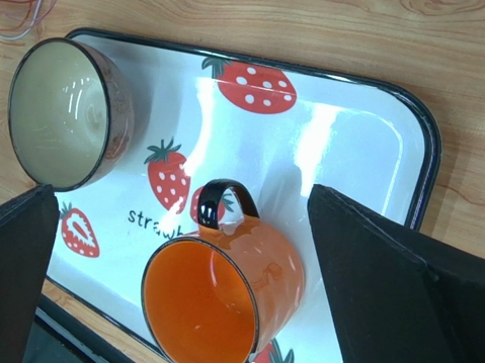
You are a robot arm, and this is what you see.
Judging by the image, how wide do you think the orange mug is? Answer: Roughly 86mm
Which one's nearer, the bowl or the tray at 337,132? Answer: The tray
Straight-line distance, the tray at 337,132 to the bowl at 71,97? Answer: Roughly 245mm
